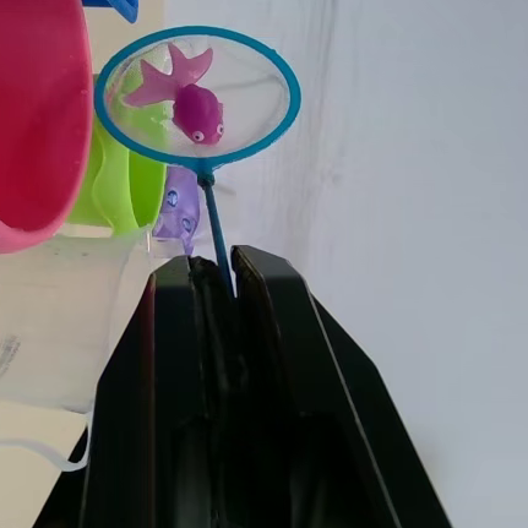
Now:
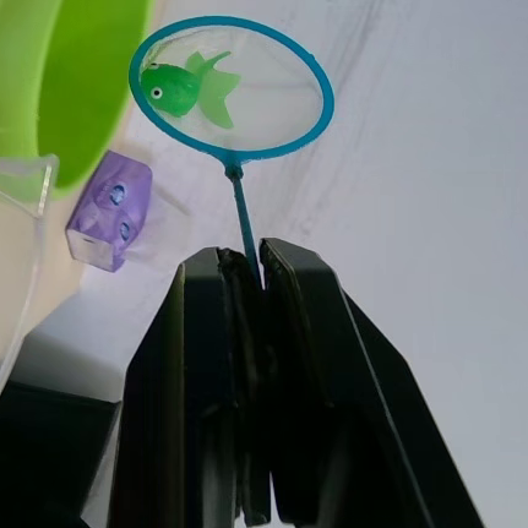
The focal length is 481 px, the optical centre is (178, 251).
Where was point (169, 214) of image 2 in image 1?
[218, 198]
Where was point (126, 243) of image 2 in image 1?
[191, 233]
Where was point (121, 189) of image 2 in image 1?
[174, 193]
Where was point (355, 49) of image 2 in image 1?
[331, 13]
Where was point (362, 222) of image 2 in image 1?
[381, 154]
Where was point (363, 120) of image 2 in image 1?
[356, 70]
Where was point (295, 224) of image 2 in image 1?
[325, 174]
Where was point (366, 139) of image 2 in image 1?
[364, 84]
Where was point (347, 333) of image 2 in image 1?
on the gripper
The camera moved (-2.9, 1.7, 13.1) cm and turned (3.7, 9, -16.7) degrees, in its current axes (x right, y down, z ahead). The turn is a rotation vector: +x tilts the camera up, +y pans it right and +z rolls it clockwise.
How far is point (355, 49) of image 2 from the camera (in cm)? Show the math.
Same point in image 1: (331, 13)
Lens distortion: small
Without the rotation = (331, 13) rotated by (-3.7, -9, 16.7) degrees = (302, 99)
Disparity in x = 302 - 355 = -53 px
Pixels from centre = 302 - 178 = 124 px
Depth = (focal length * move right - pixels from centre * move ahead) / disparity = (481 * (-2.9) - 124 * 13.1) / (-53) = (-1394.9 - 1624.4) / (-53) = -3019.3 / (-53) = 57.0 cm
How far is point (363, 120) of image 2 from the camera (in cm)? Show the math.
Same point in image 1: (356, 70)
Lens distortion: small
Without the rotation = (356, 70) rotated by (-3.7, -9, 16.7) degrees = (309, 156)
Disparity in x = 309 - 363 = -54 px
Pixels from centre = 309 - 178 = 131 px
Depth = (focal length * move right - pixels from centre * move ahead) / disparity = (481 * (-2.9) - 131 * 13.1) / (-54) = (-1394.9 - 1716.1) / (-54) = -3111 / (-54) = 57.6 cm
